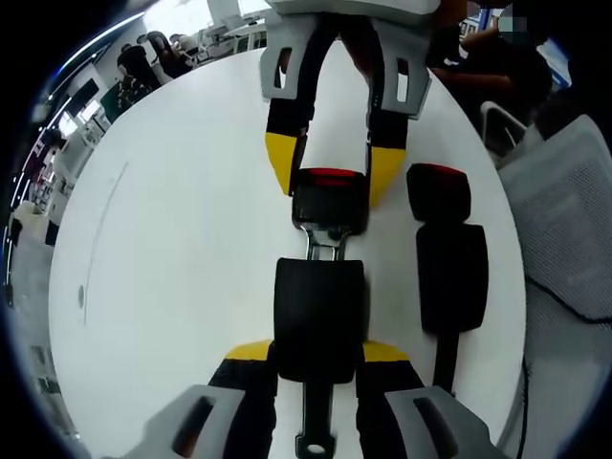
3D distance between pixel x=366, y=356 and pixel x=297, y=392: 2.9 in
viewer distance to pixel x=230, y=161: 7.2 in
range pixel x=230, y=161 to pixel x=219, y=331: 6.3 in
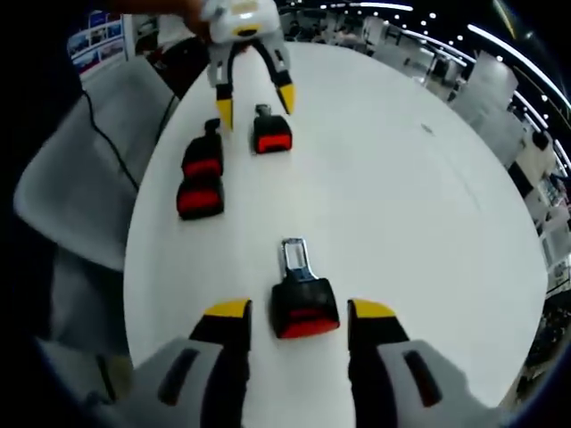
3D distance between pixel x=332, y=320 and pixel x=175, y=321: 5.6 in
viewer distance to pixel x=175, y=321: 5.3 in
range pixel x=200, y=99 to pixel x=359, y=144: 15.1 in
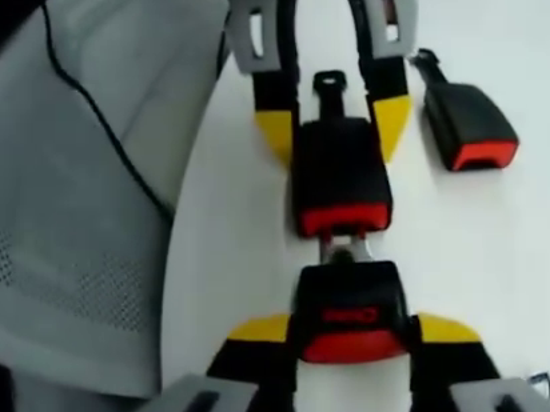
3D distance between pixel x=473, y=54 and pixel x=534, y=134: 5.0 in
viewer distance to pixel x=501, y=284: 4.5 in
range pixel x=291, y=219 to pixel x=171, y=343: 4.3 in
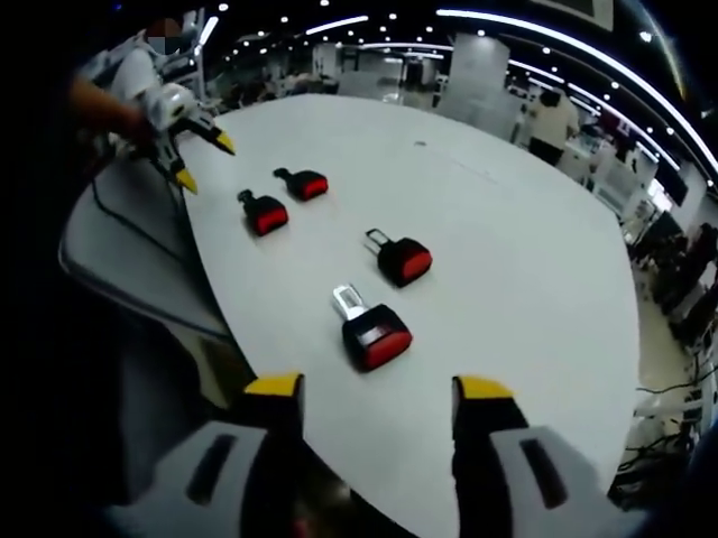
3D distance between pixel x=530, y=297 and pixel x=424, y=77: 177.2 in
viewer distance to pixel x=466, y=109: 90.2 in
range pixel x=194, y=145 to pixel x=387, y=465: 46.0 in
